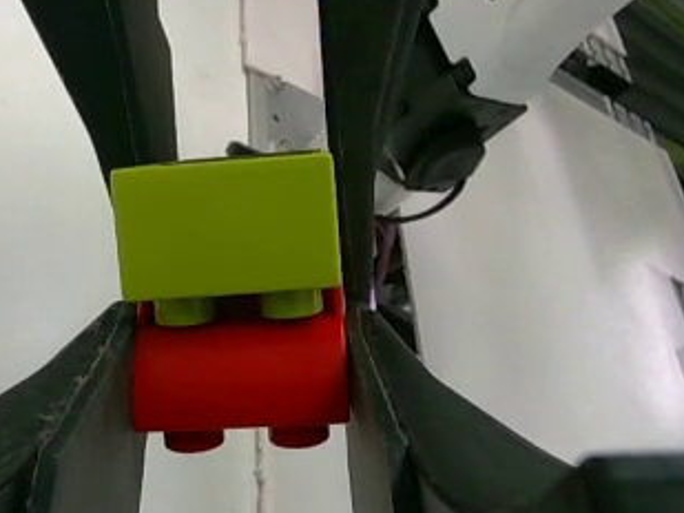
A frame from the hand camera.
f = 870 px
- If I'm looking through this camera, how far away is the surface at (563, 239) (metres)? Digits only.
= 0.778
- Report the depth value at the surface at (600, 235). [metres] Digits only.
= 0.832
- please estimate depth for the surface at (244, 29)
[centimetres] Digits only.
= 62.4
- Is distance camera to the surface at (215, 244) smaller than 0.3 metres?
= yes
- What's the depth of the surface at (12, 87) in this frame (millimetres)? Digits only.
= 460
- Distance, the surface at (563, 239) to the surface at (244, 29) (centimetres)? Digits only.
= 34.2
